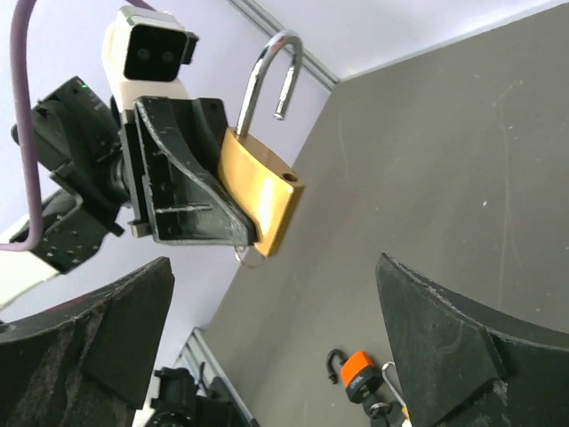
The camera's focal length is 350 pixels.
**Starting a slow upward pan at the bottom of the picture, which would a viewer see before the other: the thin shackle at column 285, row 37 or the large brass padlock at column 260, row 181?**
the large brass padlock

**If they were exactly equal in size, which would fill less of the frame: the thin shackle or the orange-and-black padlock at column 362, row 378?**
the orange-and-black padlock

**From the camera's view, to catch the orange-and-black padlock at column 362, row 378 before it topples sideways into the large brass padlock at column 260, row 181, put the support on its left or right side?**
left

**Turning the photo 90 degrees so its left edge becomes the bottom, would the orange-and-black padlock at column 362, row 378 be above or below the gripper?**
above

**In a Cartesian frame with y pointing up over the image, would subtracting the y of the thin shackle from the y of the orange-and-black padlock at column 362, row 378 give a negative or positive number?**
negative

